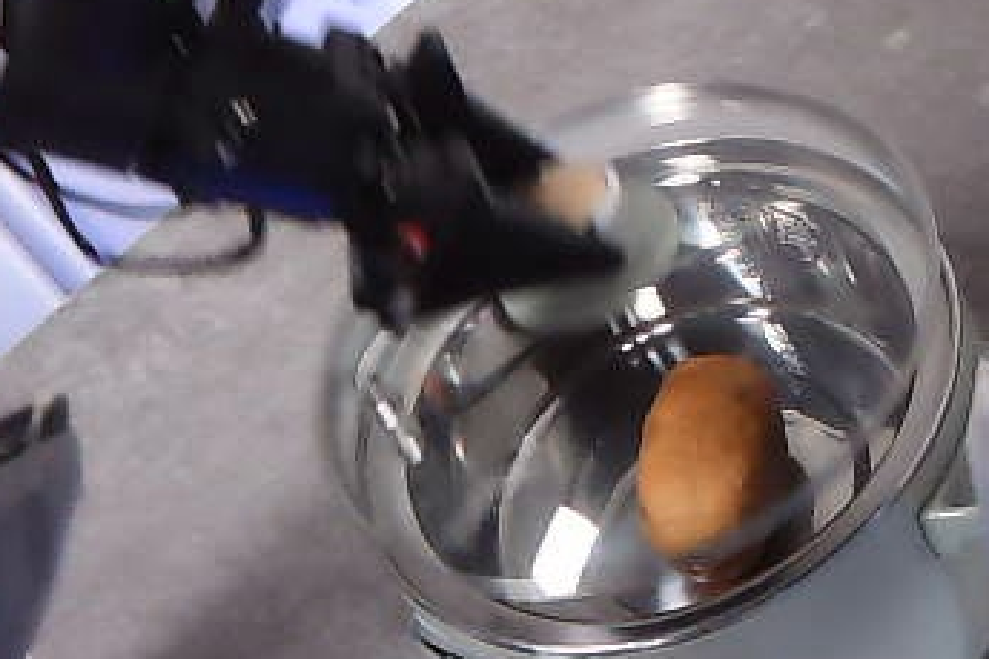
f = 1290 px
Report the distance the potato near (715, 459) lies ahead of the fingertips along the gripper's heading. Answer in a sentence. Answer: In the gripper's forward direction, the gap from the tips to the potato near (715, 459) measures 11.3 in.
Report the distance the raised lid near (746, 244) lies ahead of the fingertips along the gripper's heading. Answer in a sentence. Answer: In the gripper's forward direction, the gap from the tips to the raised lid near (746, 244) measures 15.4 in.
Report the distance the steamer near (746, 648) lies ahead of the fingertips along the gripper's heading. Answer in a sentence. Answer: In the gripper's forward direction, the gap from the tips to the steamer near (746, 648) measures 8.2 in.
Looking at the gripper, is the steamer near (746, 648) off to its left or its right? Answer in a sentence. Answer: The side of the gripper that the steamer near (746, 648) is on is the right.
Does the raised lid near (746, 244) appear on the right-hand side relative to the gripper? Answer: yes
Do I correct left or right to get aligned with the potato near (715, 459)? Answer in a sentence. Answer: Horizontally, the potato near (715, 459) is offset from the gripper to the right.
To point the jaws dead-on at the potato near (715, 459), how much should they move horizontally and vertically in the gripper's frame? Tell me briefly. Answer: You'd move 2.6 in right and 7.6 in down.
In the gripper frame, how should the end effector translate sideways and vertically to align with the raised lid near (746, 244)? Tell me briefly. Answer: Shift 3.6 in right and 6.0 in down.
